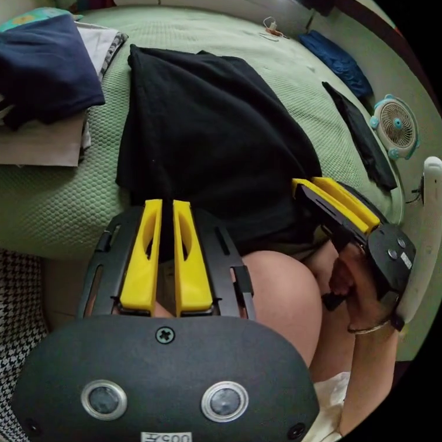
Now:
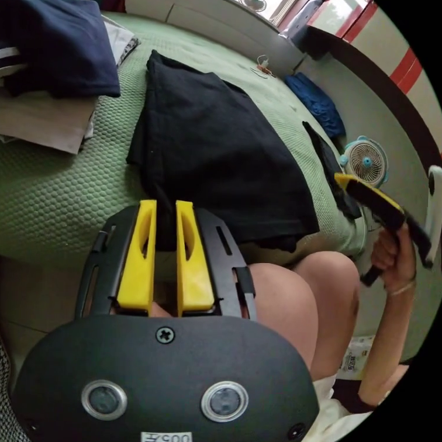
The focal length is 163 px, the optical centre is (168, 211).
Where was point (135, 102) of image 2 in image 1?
[126, 101]
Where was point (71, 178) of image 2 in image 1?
[76, 187]
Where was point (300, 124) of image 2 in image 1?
[319, 85]
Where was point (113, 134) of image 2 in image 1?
[108, 139]
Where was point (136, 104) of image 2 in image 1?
[127, 103]
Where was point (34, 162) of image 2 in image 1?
[46, 179]
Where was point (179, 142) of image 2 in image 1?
[169, 134]
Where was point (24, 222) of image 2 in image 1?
[46, 228]
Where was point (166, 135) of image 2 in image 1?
[156, 129]
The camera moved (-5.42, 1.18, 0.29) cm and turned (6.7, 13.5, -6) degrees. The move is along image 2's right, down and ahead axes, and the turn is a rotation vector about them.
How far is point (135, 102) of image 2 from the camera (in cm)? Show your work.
Same point in image 1: (126, 101)
Lens distortion: too large to triangulate
Estimated depth ≈ 23.3 cm
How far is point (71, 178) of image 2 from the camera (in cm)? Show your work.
Same point in image 1: (76, 187)
Lens distortion: too large to triangulate
Estimated depth ≈ 16.6 cm
